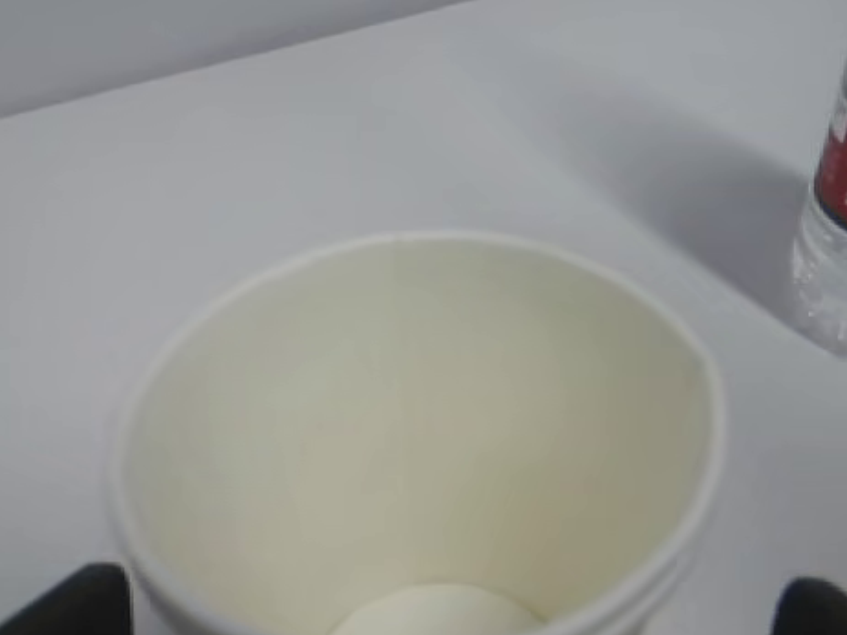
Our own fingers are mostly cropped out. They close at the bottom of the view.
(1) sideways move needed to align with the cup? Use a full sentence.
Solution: Centering the tool tip on the cup calls for a sideways translation of 0.7 cm right.
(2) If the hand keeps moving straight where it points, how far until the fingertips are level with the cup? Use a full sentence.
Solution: Along the gripper's pointing direction, the cup lies ahead of the fingertips by 4.3 cm.
